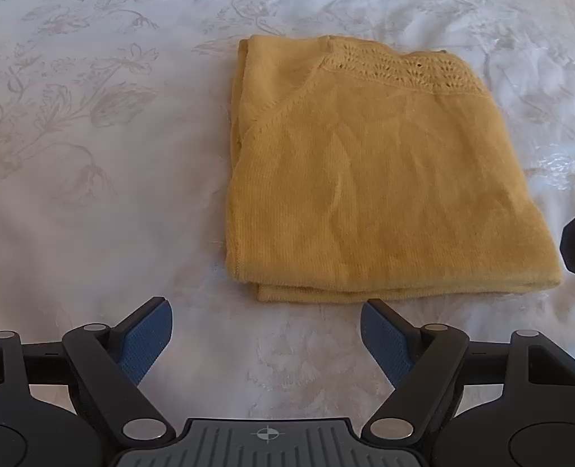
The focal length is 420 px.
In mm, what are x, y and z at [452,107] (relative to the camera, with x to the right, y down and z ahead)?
(134, -99, 307)

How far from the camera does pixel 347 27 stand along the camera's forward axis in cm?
43.7

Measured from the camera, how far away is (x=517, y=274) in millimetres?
229

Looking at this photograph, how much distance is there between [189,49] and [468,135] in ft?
0.929

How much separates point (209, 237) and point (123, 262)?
5.7 cm

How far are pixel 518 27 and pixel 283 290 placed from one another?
0.519 m

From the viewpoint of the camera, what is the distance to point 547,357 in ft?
0.268

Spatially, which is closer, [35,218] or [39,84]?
[35,218]

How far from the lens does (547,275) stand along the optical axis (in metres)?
0.230

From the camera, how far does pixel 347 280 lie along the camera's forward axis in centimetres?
23.5

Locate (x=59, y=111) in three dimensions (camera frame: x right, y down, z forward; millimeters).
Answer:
(-203, -108, 323)

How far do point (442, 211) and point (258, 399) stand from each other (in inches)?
6.36

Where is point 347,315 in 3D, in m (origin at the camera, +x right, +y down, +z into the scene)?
(0.034, 0.046, 0.231)

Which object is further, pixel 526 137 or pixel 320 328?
pixel 526 137

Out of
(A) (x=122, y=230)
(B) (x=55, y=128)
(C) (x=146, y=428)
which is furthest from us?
(B) (x=55, y=128)

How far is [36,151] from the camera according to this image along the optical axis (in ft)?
0.969

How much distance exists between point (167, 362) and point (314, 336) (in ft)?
0.261

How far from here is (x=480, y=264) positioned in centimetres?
23.3

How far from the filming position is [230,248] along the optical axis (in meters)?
0.234

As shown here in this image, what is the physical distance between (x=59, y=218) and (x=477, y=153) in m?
0.299

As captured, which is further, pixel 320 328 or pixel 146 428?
pixel 320 328

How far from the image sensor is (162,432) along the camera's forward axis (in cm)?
6.1

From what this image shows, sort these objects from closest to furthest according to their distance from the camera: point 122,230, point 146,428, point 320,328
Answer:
point 146,428
point 320,328
point 122,230
